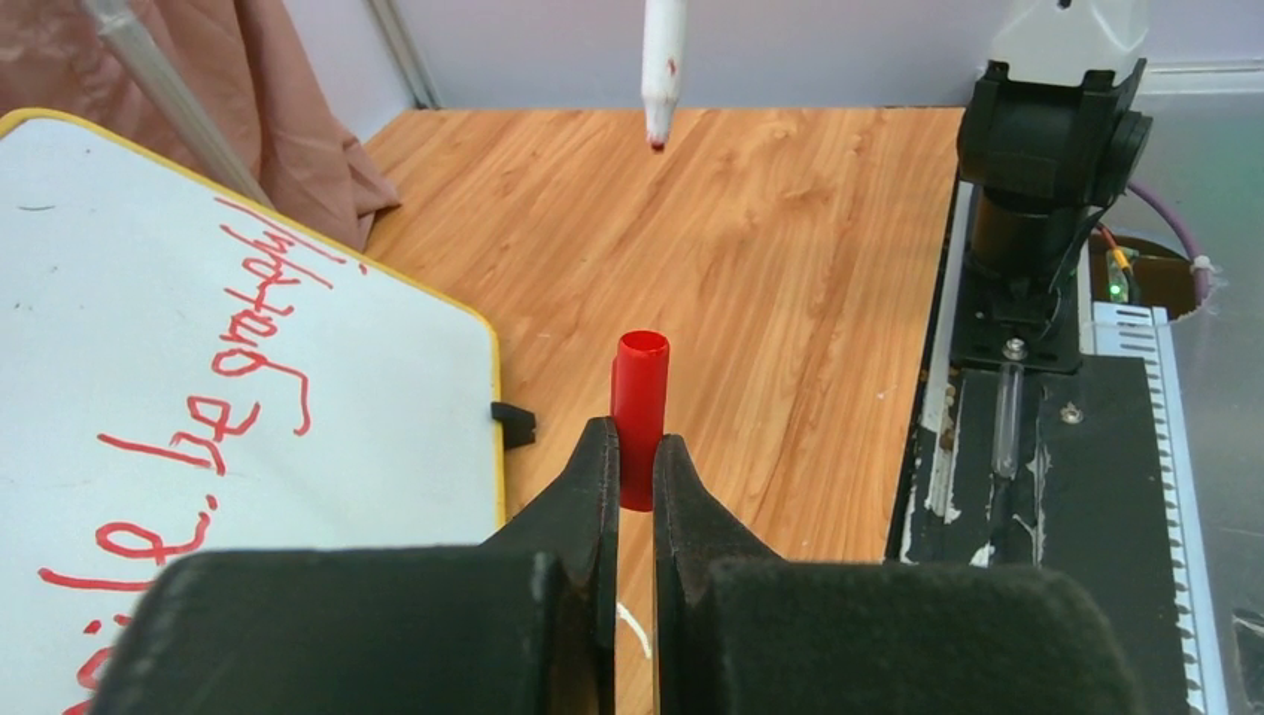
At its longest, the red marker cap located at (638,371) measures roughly 4 cm.
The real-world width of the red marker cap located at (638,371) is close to 1 cm.
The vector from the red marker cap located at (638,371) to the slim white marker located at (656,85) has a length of 6 cm.
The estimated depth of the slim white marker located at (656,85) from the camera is 12 cm.
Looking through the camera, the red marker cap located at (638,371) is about 13 cm away.
